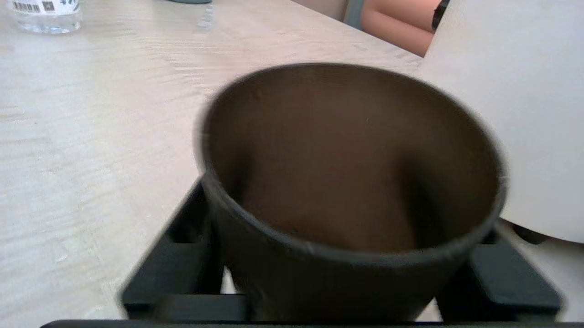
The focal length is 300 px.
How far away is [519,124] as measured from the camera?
0.206 metres

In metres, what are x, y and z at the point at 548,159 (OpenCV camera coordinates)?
(0.175, -0.006, 0.203)

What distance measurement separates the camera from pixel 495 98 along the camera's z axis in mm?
212

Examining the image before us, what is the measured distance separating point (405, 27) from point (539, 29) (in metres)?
1.208

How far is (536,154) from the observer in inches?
8.11

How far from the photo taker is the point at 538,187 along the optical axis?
0.213 meters

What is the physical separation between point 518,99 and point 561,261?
4.79 inches

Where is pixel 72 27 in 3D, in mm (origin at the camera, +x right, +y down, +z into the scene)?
(-277, -178, 374)

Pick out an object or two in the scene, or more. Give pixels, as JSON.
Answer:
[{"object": "cup", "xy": [351, 182]}]

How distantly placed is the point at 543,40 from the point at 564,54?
1.4 centimetres

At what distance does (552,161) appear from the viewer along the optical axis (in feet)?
0.666

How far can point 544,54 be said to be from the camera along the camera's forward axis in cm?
18.6

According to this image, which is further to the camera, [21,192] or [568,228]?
[568,228]

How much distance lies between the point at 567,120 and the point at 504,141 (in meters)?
0.035

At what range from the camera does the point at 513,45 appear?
19.7cm

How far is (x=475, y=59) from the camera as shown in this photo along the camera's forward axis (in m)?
0.217
